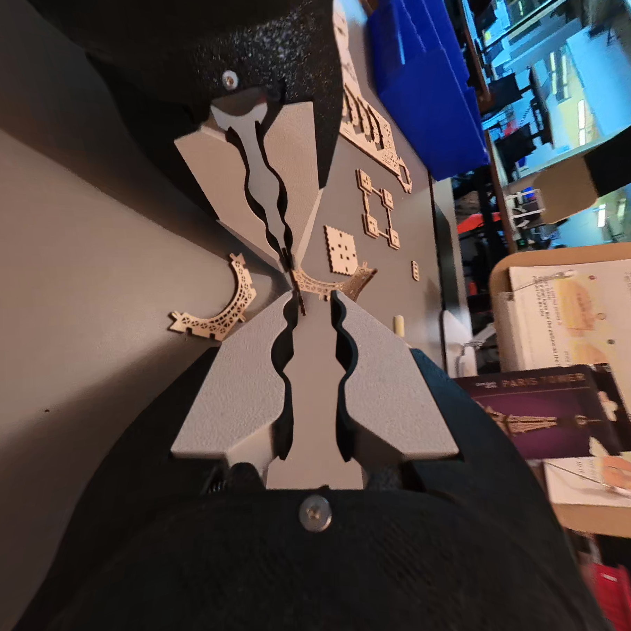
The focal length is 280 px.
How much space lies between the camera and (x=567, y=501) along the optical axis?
0.300 meters

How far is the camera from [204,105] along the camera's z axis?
11.4 cm

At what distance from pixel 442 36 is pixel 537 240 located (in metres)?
2.222

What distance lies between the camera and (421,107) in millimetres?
462

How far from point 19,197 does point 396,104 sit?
52.3 cm

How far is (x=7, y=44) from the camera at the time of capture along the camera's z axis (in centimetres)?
11.9

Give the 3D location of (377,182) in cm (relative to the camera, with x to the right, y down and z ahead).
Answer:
(8.4, -18.1, 38.3)

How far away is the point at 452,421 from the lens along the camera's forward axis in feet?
0.229

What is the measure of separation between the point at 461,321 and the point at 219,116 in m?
0.534

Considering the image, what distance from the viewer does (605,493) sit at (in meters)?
0.299

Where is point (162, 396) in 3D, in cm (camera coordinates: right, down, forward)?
(-4.2, 2.2, 7.6)

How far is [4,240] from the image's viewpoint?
107 millimetres

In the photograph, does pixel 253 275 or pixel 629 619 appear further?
pixel 629 619

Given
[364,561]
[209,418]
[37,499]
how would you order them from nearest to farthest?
[364,561] → [209,418] → [37,499]

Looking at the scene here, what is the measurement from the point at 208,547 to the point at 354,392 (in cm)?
4.6

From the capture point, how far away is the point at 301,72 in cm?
11.3

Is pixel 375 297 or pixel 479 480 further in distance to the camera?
pixel 375 297

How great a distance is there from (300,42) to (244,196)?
0.065 m

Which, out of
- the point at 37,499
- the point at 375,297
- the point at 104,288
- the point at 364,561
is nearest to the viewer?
the point at 364,561

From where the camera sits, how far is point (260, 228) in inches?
6.37

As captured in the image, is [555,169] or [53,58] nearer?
[53,58]

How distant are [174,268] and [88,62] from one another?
109 millimetres

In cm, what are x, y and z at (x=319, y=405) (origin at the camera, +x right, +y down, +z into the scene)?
(0.3, 6.9, 21.5)
